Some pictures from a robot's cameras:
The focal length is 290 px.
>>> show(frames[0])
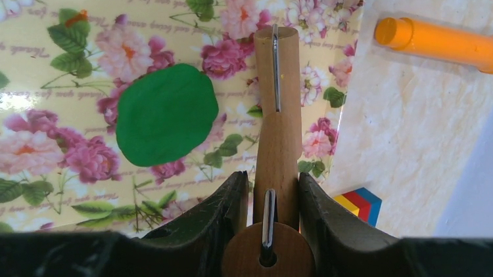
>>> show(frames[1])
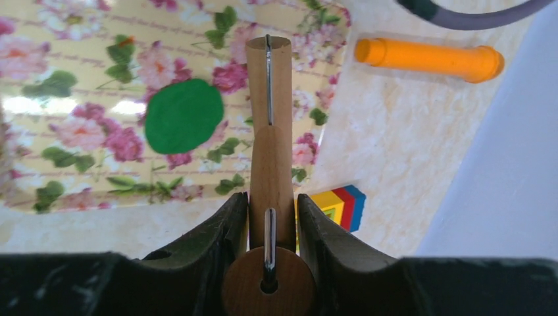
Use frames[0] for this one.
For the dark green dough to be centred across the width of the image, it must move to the right.
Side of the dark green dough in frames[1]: left.
